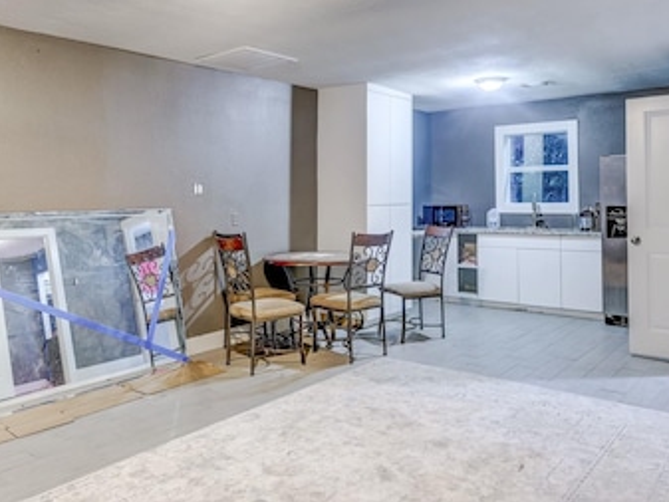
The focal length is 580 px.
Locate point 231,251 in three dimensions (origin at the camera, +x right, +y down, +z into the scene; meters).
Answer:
(-0.88, -0.02, 4.90)

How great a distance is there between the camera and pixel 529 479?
2.79 metres

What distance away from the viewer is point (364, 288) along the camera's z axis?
5093 millimetres

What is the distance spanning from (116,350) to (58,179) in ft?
4.19

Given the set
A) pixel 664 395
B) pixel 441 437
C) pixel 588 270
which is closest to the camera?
pixel 441 437

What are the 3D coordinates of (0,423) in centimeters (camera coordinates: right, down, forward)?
(-194, 99, 340)

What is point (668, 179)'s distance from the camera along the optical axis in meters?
4.58

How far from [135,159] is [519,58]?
3206mm

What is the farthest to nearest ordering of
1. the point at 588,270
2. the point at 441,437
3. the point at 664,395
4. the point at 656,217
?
the point at 588,270, the point at 656,217, the point at 664,395, the point at 441,437

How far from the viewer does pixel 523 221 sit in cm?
723

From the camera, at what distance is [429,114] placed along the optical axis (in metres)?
7.75

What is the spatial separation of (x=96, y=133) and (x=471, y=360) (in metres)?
3.37

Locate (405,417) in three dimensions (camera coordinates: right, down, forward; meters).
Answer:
(0.41, 0.96, 3.52)

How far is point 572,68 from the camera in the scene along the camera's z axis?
16.7 ft

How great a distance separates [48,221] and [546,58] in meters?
4.04

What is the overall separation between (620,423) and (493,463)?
3.25 feet

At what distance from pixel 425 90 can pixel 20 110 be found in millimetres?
3949

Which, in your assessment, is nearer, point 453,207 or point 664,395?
point 664,395

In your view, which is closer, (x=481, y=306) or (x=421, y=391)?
(x=421, y=391)

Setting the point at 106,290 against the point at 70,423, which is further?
the point at 106,290

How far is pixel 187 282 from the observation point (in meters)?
4.86

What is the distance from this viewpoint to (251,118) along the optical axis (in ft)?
17.4

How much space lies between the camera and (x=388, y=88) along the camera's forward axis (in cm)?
589
